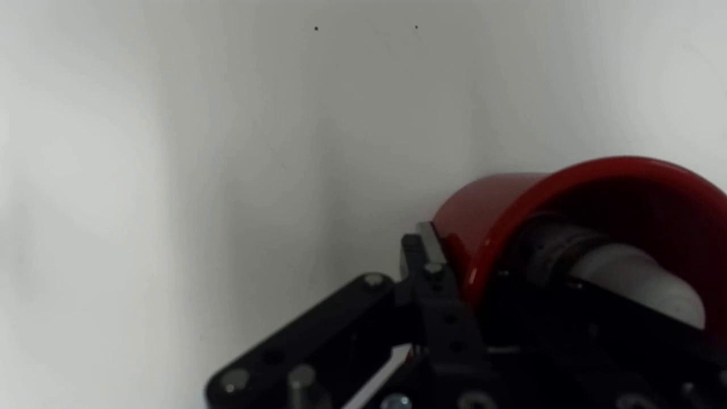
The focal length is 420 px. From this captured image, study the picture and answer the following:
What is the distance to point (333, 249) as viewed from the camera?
19.9cm

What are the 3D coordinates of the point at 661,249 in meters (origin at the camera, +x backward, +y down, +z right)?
(-0.162, 0.017, 0.116)

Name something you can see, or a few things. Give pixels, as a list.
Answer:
- red mug (479, 202)

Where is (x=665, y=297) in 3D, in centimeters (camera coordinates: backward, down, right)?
(-11.8, 2.6, 8.6)

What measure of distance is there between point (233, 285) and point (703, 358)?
0.171 meters

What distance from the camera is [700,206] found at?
0.134 m

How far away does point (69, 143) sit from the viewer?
19.4 centimetres

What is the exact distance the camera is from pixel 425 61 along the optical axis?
0.675ft

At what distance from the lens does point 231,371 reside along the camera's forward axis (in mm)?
89

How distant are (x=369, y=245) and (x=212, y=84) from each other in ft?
0.354

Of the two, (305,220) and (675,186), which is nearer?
(675,186)

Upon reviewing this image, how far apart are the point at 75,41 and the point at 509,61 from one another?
209 mm

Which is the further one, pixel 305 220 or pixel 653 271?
pixel 305 220

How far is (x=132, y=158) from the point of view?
7.69 inches

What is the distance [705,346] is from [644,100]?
157 millimetres

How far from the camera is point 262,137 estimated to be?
200 mm

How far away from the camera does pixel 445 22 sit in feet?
0.679

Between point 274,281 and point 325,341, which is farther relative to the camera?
point 274,281
